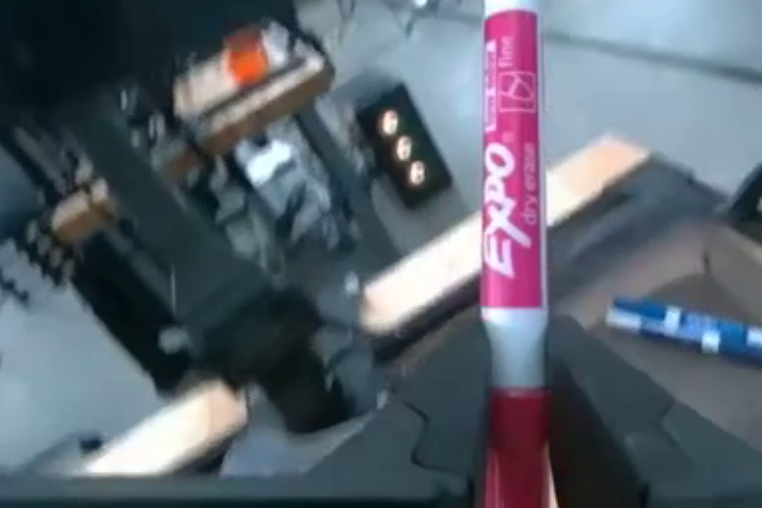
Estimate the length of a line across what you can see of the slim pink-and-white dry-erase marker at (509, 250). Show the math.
Real span ≈ 1.0 cm
Opposite edges: (483, 250), (546, 250)
Apparent span = 546 - 483 = 63 px
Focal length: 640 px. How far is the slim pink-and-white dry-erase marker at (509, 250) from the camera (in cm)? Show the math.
Distance from the camera = focal length × real span / apparent span = 640 × 1.0 / 63 = 10.2 cm
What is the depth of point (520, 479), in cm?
9.1
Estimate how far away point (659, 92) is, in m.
2.70
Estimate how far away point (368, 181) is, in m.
2.80
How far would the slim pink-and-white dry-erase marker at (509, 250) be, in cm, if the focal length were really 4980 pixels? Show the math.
Distance from the camera = focal length × real span / apparent span = 4980 × 1.0 / 63 = 79.0 cm
